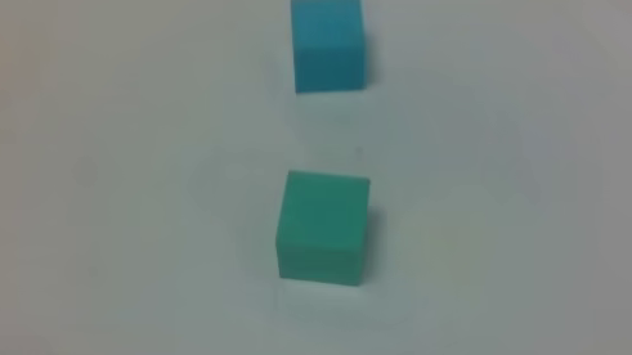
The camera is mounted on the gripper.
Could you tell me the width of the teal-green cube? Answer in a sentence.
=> The real width of the teal-green cube is roughly 4.0 centimetres.
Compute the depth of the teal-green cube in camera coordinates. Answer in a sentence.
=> The z-distance from the camera to the teal-green cube is 35.4 centimetres.
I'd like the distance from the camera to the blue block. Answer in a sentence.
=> Along the camera's viewing axis, the blue block is 42.3 centimetres out.
